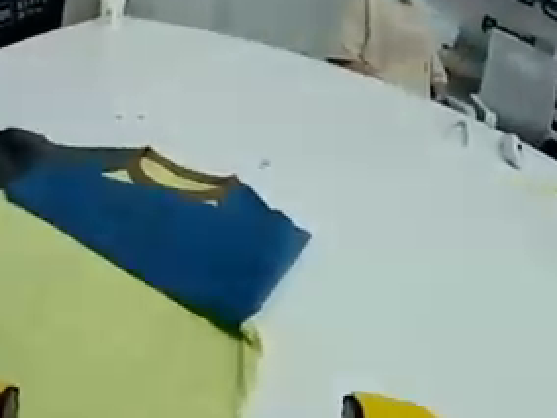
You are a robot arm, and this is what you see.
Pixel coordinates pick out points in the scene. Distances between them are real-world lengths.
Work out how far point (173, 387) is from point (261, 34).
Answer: 2697 millimetres
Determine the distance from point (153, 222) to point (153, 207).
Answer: 27 millimetres
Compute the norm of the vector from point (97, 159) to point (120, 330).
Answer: 257 millimetres
